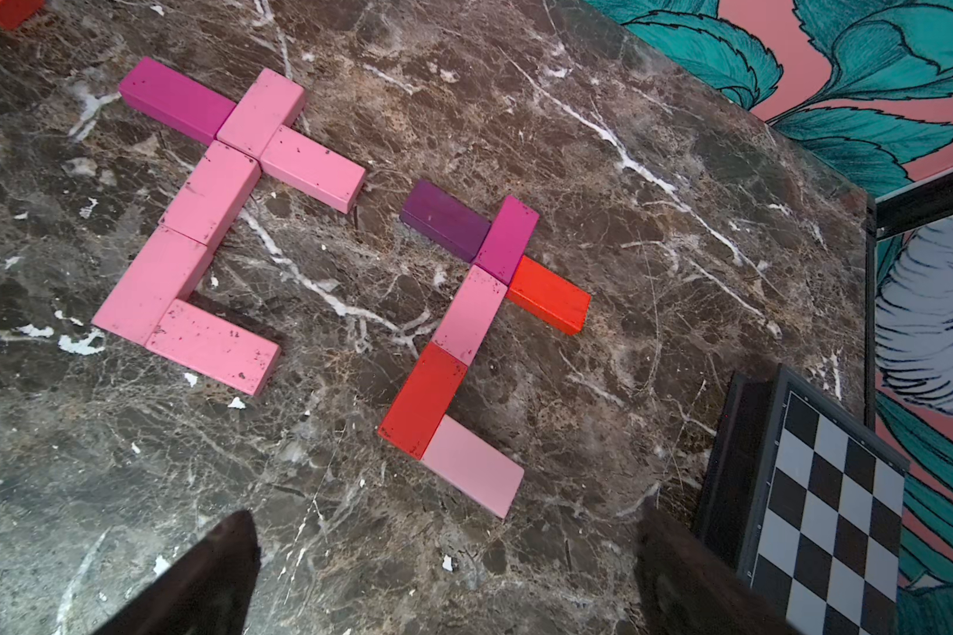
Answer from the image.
vertical offset of the magenta block at (160, 93) from the tool axis in the end effector's frame?
A. up: 89 mm
B. down: 89 mm
Answer: A
How far do I shift left or right to line up with the pale pink block at (459, 457), in mm?
Answer: right: 7 mm
Horizontal alignment with the red arm block at (416, 413) requires moving which way, left or right?
A. left
B. right
Answer: A
How much more must the gripper move forward for its fingers to be level with the pale pink block at (459, 457)?
A. 70 mm
B. 44 mm
C. 110 mm
Answer: C
What's the forward offset of the magenta block at (160, 93) from the fingertips along the tool axis?
A. 209 mm
B. 143 mm
Answer: A
Can you see if the magenta block at (160, 93) is left of the fingertips?
A. No
B. Yes
Answer: B
